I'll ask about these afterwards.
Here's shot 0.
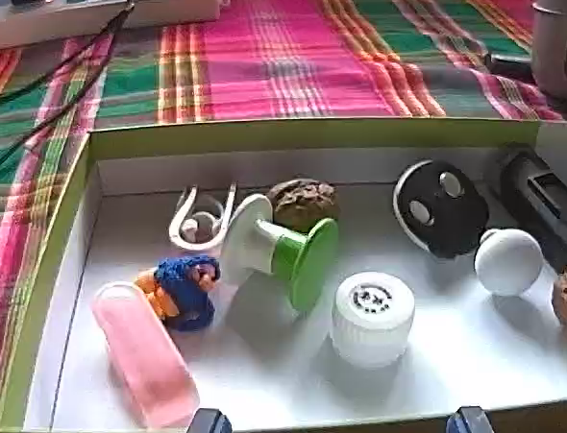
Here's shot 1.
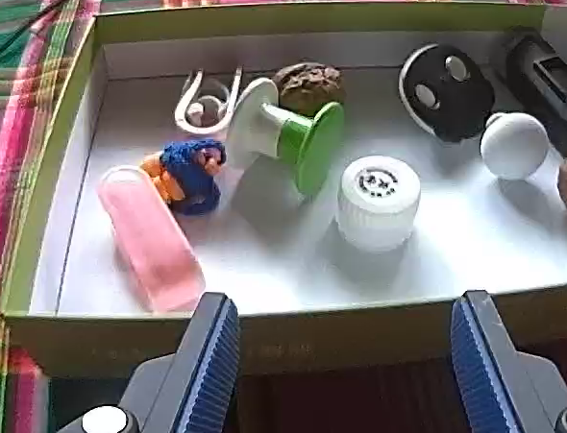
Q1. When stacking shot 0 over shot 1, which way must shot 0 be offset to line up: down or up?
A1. up

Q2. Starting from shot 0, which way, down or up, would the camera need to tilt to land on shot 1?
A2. down

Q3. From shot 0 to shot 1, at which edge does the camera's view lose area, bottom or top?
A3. top

